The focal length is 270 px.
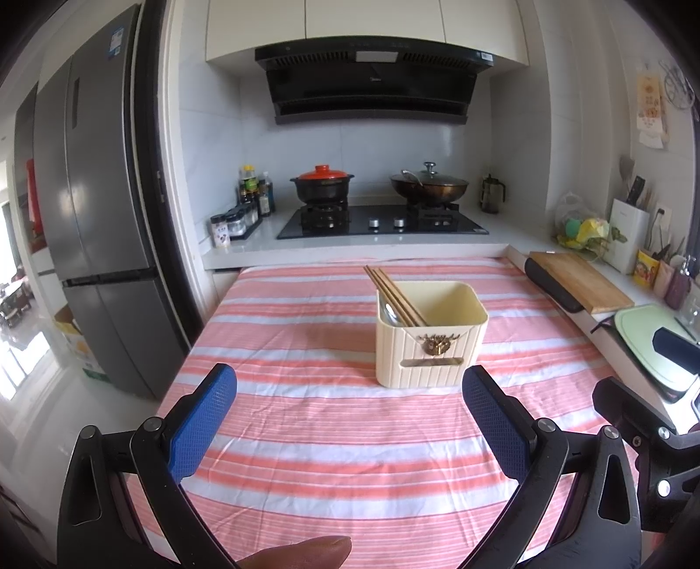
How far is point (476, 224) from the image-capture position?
3.069ft

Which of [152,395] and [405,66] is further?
[152,395]

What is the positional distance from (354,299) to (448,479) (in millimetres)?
437

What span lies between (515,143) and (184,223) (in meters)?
1.312

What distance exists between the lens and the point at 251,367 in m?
0.440

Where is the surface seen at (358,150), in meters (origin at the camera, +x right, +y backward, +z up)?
(0.050, -1.145, 0.651)

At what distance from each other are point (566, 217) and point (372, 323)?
83.3 cm

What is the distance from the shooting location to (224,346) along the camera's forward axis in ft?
1.593

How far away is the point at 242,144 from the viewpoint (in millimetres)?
1081

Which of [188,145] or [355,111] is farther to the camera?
[355,111]

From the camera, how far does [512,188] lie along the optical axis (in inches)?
39.30

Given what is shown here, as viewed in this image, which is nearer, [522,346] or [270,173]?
[522,346]

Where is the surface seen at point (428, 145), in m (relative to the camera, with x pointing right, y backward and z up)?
(0.388, -1.123, 0.690)

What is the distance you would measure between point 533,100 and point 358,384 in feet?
3.838

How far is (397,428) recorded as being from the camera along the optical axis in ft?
1.089

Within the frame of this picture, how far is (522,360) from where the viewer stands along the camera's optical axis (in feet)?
1.345

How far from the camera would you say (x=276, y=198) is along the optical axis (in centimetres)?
124.2
